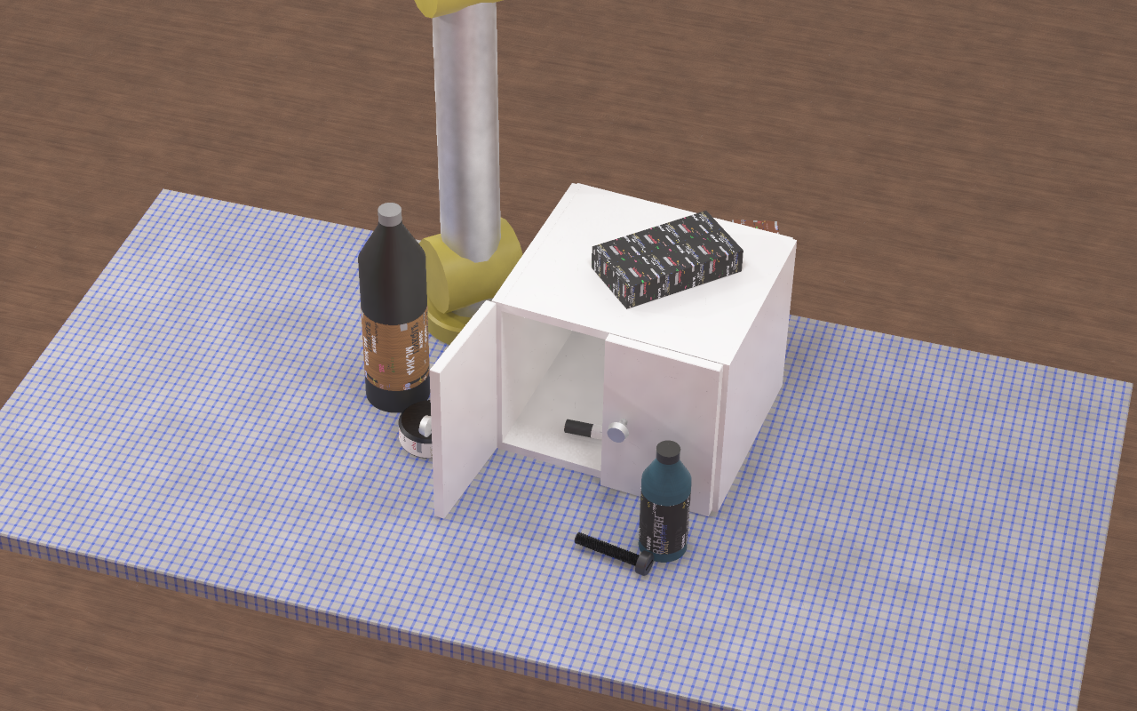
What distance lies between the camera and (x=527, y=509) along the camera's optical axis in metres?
2.939

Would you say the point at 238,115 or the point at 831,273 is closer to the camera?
the point at 831,273

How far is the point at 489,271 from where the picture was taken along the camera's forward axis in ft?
10.236

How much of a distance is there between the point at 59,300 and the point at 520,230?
37.92 inches

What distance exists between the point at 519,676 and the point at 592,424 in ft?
3.194

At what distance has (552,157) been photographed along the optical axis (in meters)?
5.007

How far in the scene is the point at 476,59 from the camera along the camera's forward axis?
2909 millimetres

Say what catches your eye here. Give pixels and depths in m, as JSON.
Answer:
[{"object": "bolt", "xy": [618, 553], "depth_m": 2.853}, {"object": "bottle", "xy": [665, 505], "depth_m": 2.804}]

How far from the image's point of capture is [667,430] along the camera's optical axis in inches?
112.70

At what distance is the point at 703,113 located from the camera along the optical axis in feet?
16.876

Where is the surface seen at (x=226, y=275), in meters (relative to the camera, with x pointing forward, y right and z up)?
(3.294, -0.496, 0.116)

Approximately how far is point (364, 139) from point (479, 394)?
223.5cm

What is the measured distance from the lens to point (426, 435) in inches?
112.81

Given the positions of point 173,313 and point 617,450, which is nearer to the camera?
point 617,450

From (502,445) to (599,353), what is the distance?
224mm

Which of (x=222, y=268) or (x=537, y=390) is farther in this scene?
(x=222, y=268)

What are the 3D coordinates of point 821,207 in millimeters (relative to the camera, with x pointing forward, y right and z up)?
(4883, 543, 318)

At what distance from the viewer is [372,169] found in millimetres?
4965
